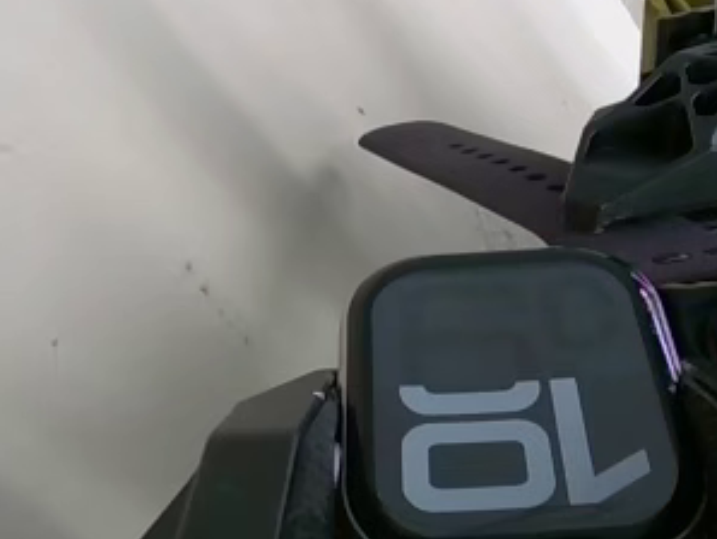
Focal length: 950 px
Query: How far apart are pixel (68, 68) and pixel (15, 294) in real space, point to point? A rough figure will do.
Result: 2 inches
Query: I'd like the distance from the camera to pixel (489, 484). A rough figure will do.
Result: 3 inches
Query: Which one's nearer, pixel (15, 294) or pixel (667, 391)?
Result: pixel (667, 391)
Query: Which is further into the scene, pixel (10, 386) or pixel (624, 513)?
Result: pixel (10, 386)
Query: Where along the depth axis is pixel (68, 68), counting from the camera? A rough figure will do.
Result: 7 inches
